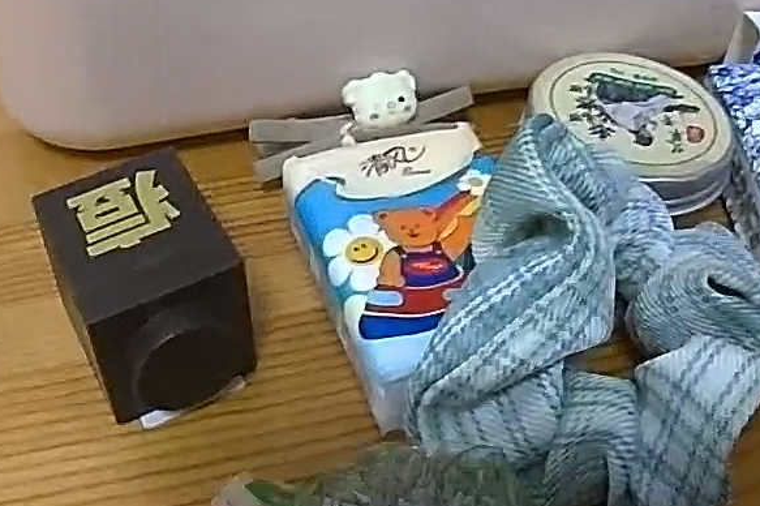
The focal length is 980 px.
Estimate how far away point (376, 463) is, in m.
0.143
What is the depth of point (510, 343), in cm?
16.5
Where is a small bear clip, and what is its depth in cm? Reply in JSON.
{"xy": [377, 102], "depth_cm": 22.9}
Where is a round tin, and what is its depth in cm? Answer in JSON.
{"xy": [630, 116], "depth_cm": 23.4}
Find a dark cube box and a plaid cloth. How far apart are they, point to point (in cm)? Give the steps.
Dark cube box: at (144, 296), depth ≈ 17.1 cm
Plaid cloth: at (592, 331), depth ≈ 16.7 cm
Difference in the image plane ≈ 8.0 cm
Depth difference = 17.1 − 16.7 = 0.4 cm
Total distance = √(difference in the image plane² + depth difference²) = √(8.0² + 0.4²) = 8.0 cm
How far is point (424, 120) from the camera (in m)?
0.239
